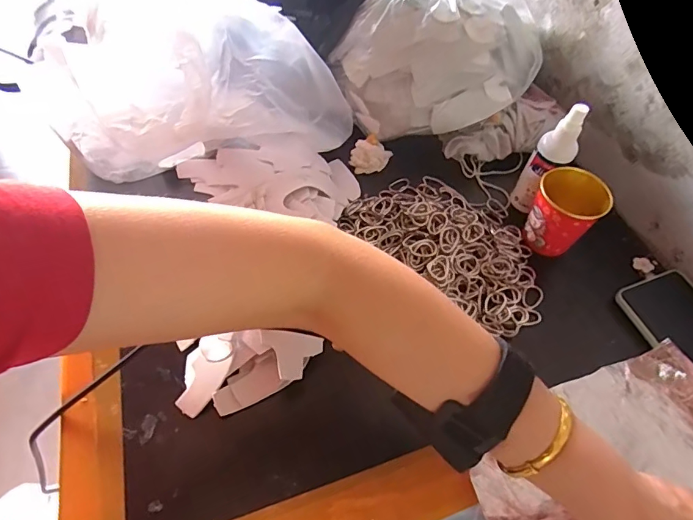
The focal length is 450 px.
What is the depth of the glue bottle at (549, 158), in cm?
47.6
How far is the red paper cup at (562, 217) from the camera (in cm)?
46.9
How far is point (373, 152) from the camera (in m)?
0.530
